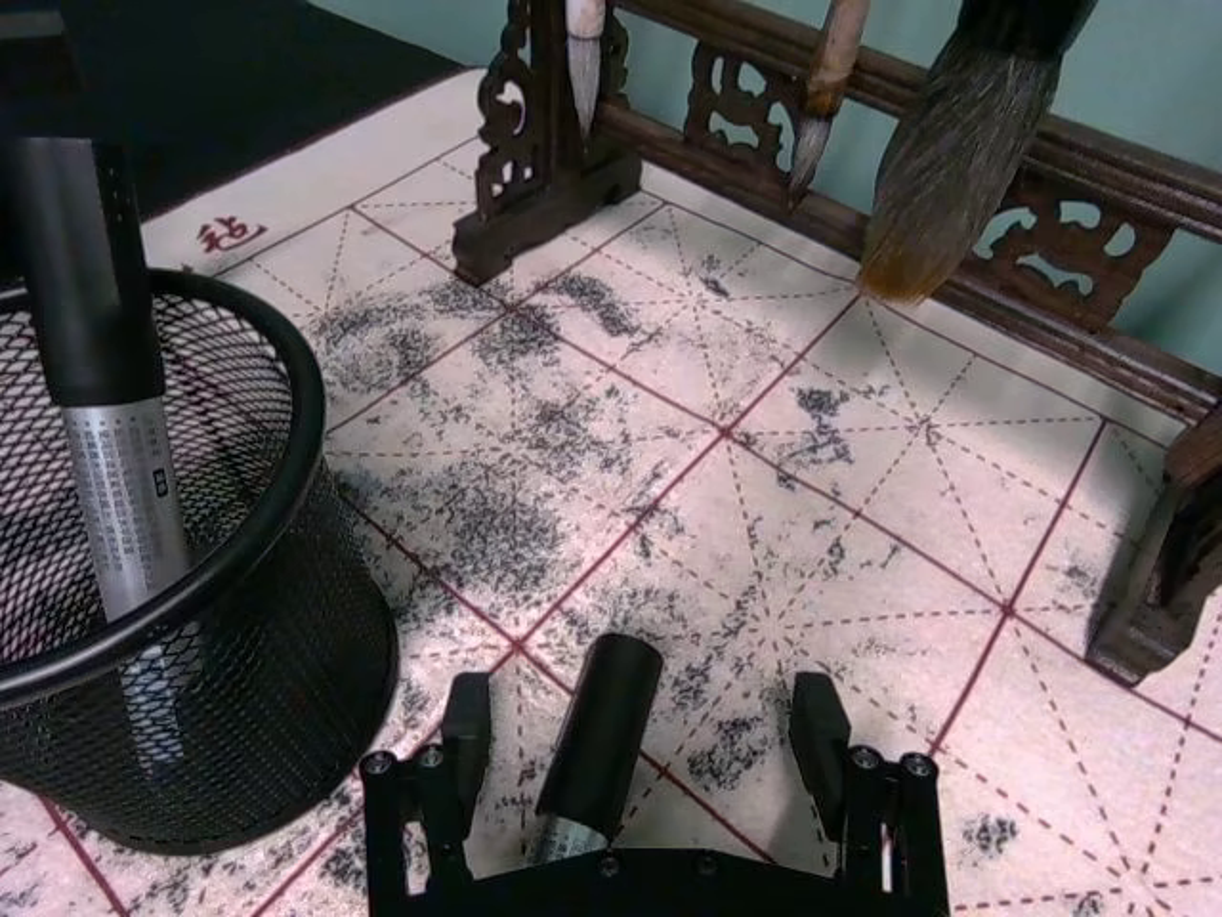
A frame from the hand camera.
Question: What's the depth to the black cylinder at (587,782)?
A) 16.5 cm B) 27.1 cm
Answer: A)

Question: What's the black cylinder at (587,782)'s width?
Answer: 1.9 cm

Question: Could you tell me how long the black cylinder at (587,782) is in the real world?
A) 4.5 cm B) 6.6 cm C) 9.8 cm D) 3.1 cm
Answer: A)

